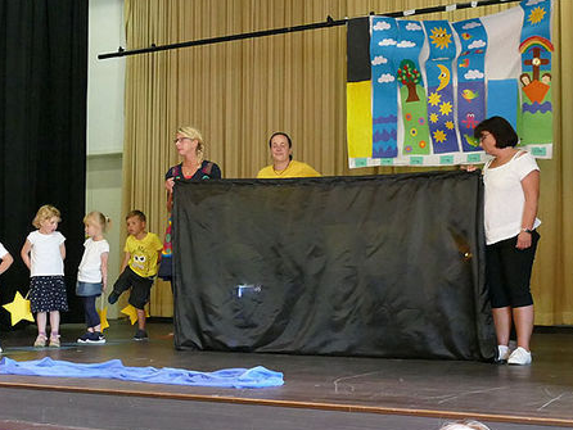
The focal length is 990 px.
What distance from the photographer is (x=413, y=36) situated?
28.6 feet

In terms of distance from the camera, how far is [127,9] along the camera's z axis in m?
11.5

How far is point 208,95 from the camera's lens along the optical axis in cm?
1096

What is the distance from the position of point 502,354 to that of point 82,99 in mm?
6410

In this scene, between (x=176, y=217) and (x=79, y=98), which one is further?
(x=79, y=98)

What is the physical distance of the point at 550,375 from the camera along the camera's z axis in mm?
4893

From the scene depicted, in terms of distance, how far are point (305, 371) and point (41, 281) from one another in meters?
2.93

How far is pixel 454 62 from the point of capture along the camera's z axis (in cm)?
849

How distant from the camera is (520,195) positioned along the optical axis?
5474 mm

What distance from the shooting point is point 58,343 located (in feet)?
23.8

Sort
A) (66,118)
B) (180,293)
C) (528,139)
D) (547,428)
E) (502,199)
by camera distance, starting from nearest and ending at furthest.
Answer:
(547,428) → (502,199) → (180,293) → (528,139) → (66,118)

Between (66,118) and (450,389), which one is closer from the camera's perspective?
(450,389)

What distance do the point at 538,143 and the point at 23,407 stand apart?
510 centimetres

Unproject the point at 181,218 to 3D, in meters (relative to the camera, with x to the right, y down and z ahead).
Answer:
(-0.69, 0.03, 6.57)

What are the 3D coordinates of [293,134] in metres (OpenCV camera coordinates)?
(0.08, -0.85, 10.38)

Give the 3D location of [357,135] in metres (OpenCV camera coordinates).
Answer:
(0.66, -0.73, 9.09)

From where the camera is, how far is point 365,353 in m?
5.86

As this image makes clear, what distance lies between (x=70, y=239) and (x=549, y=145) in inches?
194

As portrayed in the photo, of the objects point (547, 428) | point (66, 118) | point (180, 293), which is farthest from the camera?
point (66, 118)

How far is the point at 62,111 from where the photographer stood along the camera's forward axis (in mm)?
10322

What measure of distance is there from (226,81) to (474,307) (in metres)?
5.94

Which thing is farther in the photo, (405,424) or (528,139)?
(528,139)

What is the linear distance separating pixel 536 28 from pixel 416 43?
109cm
